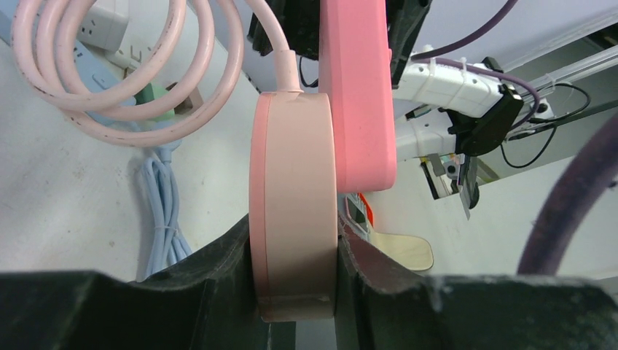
| the spot at pixel (272, 224) observed depth | 10.2 centimeters |
| the spot at pixel (611, 216) depth (from camera) | 217.9 centimeters |
| the spot at pixel (425, 115) vs the spot at pixel (342, 278) closest | The spot at pixel (342, 278) |
| the spot at pixel (380, 119) depth from viewpoint | 14.7 centimeters |
| the spot at pixel (86, 49) depth | 32.8 centimeters |
| the spot at pixel (485, 65) observed depth | 47.0 centimeters |
